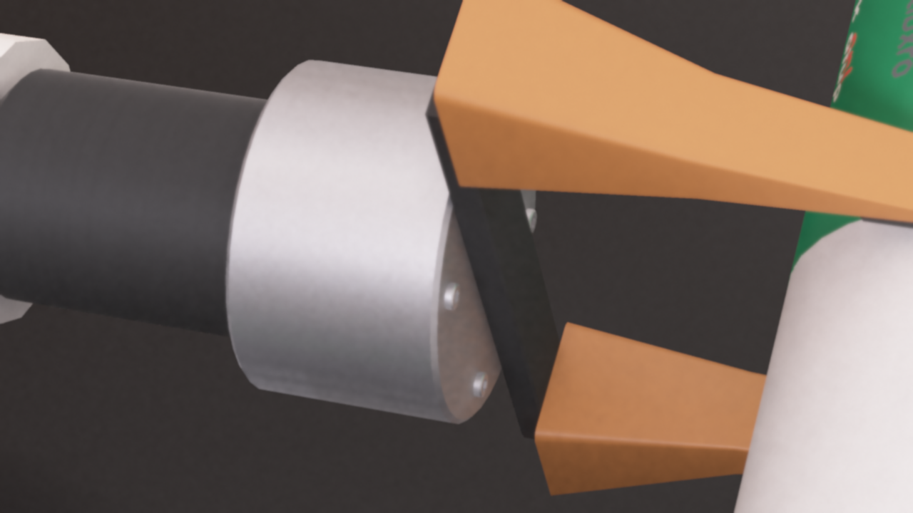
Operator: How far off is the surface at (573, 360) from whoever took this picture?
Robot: 50.5 cm
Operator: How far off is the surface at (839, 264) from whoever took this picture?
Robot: 41.9 cm
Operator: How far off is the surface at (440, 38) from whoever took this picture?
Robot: 72.3 cm
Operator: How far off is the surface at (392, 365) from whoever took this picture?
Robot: 44.6 cm
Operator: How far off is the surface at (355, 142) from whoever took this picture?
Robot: 44.5 cm
